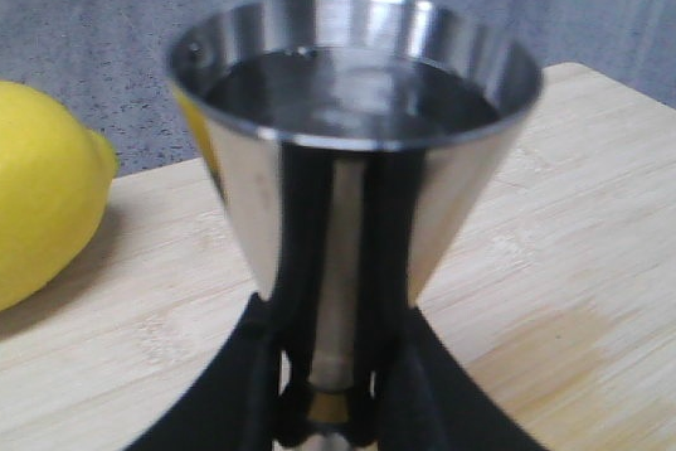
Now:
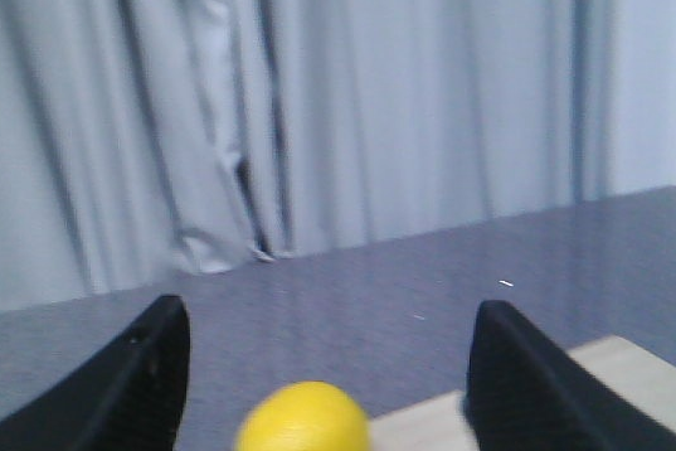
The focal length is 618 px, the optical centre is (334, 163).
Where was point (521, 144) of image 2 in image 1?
out of view
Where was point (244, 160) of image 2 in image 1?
out of view
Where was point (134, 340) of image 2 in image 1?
on the gripper
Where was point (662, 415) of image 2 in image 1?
[637, 159]
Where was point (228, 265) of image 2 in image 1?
out of view
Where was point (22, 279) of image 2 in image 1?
out of view
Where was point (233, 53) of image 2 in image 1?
out of view
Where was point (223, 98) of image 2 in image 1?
out of view
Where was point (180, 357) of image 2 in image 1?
on the gripper
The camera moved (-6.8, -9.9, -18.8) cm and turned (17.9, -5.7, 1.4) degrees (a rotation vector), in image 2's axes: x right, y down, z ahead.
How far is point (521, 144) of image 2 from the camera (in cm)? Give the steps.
Same point in image 1: out of view, so can't triangulate
Estimated depth: about 87.3 cm
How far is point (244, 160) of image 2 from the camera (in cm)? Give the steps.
Same point in image 1: out of view, so can't triangulate
Estimated depth: about 70.3 cm
